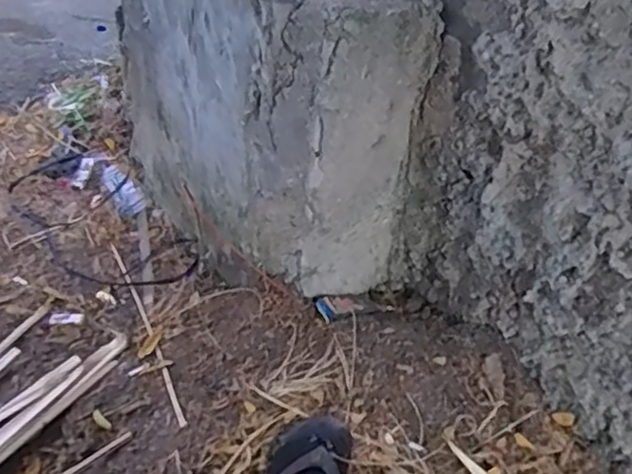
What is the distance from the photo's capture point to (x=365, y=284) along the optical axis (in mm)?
1243

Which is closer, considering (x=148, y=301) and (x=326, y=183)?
(x=326, y=183)

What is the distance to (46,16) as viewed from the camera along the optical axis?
2283 mm

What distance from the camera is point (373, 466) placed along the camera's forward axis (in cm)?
98.2

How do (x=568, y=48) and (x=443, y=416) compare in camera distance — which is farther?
(x=443, y=416)

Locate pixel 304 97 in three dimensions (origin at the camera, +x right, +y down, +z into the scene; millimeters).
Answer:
(-17, -211, 965)

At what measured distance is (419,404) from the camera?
1.04 metres

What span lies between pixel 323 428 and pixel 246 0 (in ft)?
2.12

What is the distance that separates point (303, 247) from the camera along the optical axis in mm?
1116

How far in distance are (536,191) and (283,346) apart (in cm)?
47.4

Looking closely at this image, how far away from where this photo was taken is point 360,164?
1080mm

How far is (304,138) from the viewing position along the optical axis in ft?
3.29

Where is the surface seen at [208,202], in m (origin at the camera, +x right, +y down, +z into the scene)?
(-0.204, -0.069, 1.246)

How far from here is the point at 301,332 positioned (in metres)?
1.11

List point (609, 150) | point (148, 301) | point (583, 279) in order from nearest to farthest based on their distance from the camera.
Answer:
1. point (609, 150)
2. point (583, 279)
3. point (148, 301)

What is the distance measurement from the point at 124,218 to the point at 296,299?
0.51 meters

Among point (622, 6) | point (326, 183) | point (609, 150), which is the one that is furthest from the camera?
point (326, 183)

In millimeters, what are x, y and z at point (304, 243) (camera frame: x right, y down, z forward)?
(-19, 7, 1112)

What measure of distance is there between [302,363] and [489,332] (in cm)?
31.3

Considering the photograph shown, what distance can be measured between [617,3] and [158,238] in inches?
38.70

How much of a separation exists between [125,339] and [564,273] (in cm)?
73.0

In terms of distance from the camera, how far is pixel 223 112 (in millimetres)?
1127

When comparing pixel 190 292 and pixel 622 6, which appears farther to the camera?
pixel 190 292
